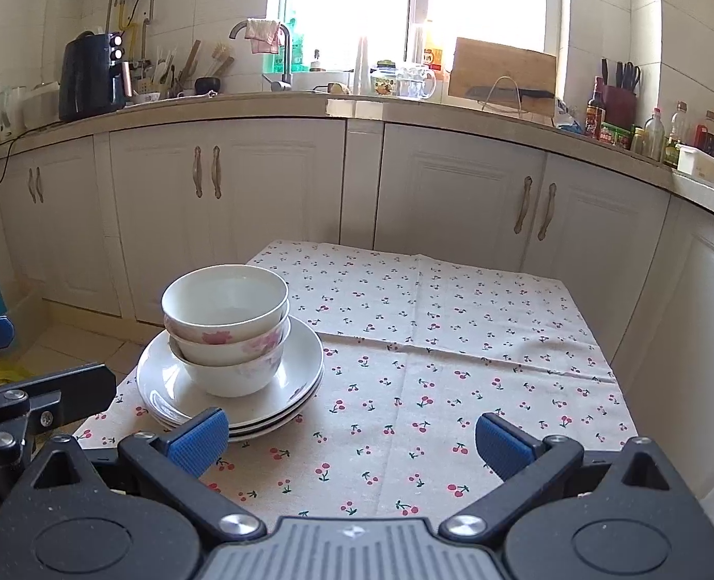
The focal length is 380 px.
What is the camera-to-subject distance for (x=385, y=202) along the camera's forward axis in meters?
0.920

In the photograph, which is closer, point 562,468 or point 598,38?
point 562,468

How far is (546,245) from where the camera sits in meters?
0.878

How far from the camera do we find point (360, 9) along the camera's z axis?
3.917 feet

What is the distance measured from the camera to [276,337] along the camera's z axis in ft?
1.014

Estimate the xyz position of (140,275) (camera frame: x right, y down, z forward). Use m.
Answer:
(-0.734, -0.064, 1.161)

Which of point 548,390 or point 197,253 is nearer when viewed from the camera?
point 548,390

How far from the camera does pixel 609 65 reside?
0.971 m

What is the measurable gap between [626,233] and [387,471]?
2.961 feet

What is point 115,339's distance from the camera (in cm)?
131.0

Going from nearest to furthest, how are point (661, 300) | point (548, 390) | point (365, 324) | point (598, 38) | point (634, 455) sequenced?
point (634, 455)
point (548, 390)
point (365, 324)
point (661, 300)
point (598, 38)

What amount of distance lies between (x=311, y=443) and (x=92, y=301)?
4.564 ft

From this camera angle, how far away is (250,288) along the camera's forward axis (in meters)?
0.356

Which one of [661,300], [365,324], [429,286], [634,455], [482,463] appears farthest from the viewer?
[661,300]

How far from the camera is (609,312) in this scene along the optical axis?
0.913 m

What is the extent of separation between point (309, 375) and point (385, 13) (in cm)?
143.9

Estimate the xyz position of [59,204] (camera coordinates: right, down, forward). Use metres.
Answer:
(-1.097, -0.349, 1.091)

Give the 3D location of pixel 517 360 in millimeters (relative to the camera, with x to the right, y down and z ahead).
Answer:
(196, 83, 436)

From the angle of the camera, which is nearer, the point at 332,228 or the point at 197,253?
the point at 332,228

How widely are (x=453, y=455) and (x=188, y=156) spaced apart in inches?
38.96

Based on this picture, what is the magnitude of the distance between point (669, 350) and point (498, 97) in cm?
90.0

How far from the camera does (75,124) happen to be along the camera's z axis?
913mm

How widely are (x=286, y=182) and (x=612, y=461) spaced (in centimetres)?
95.7
